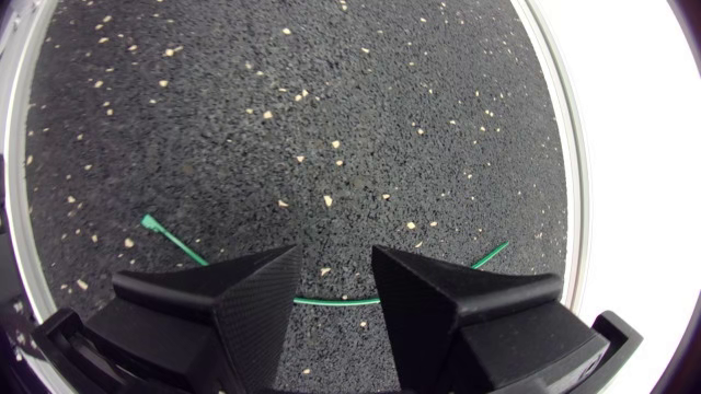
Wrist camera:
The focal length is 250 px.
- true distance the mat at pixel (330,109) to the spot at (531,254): 0.270 m
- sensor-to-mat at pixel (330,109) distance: 0.143 m
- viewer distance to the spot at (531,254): 0.217 m
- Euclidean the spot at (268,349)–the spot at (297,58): 0.151 m
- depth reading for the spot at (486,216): 0.186 m
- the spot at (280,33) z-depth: 0.134 m
